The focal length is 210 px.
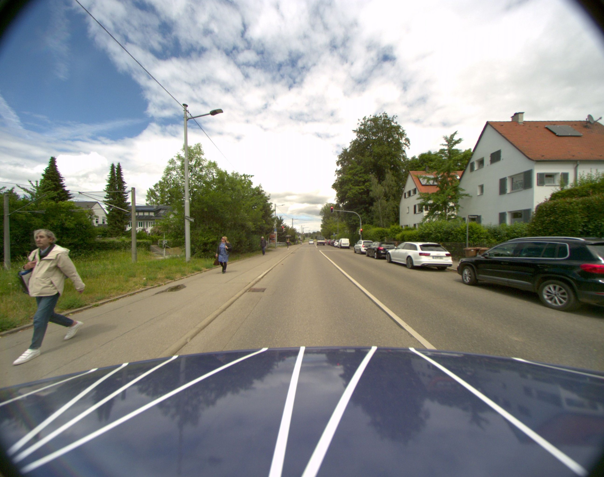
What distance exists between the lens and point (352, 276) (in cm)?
936

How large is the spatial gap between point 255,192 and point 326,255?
12.2 m

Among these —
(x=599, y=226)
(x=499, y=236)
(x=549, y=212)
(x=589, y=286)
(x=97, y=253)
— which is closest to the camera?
(x=589, y=286)

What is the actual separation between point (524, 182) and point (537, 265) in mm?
15663

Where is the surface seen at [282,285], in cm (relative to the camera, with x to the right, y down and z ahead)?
(-78, 163, 782)

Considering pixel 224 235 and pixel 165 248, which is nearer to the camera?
pixel 224 235

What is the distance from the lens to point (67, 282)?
9.85 feet

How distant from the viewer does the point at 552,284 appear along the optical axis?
16.2 feet

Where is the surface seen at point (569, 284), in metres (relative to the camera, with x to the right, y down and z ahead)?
(5.68, 0.94, 4.52)

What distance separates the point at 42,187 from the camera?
846 inches

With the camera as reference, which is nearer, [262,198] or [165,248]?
[262,198]

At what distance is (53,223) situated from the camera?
2201 centimetres

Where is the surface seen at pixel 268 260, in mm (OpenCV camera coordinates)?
(-2618, 1528, 16143)

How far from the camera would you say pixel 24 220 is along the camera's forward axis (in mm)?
21364

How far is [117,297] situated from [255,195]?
22089mm

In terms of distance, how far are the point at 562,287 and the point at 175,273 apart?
39.4 ft

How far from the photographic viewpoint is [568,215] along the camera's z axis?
762 centimetres

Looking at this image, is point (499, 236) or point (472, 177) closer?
point (499, 236)

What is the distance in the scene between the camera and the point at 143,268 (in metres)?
9.87

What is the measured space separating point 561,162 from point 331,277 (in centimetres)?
1922

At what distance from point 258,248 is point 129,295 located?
61.0 ft

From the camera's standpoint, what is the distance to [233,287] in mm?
7339

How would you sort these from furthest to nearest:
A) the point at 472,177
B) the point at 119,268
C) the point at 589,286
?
the point at 472,177
the point at 119,268
the point at 589,286
